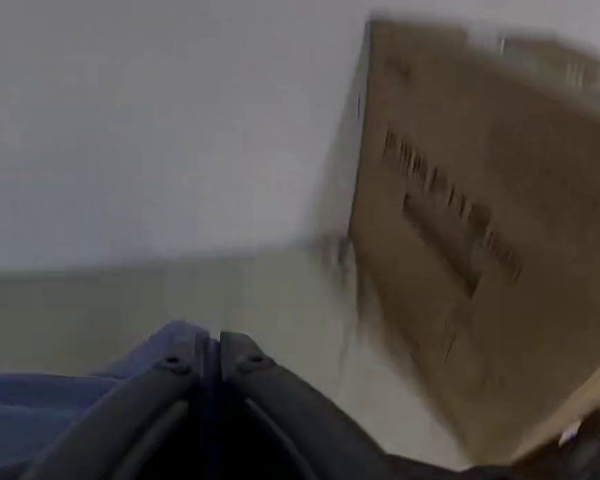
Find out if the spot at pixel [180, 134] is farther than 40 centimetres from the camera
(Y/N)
Y
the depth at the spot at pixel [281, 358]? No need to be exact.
Relative to the camera, the spot at pixel [281, 358] sits at a depth of 60 centimetres.
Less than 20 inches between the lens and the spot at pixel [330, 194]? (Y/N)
N
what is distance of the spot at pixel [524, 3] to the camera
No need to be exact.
Looking through the camera, the spot at pixel [524, 3] is about 66 centimetres away.
